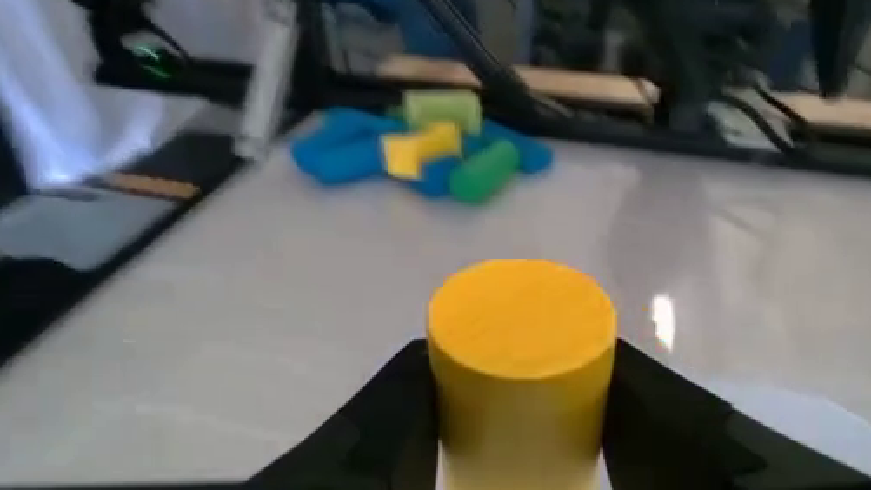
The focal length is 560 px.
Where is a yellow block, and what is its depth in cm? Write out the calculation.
Pixel: (520, 324)
Edges: (442, 425), (602, 425)
Span in the image = 602 - 442 = 160 px
Actual span ≈ 2.5 cm
Distance from the camera = focal length × actual span / span in the image = 560 × 2.5 / 160 = 8.8 cm
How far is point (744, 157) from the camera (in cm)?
47.5
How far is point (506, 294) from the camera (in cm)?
9.2
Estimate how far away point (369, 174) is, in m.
0.462
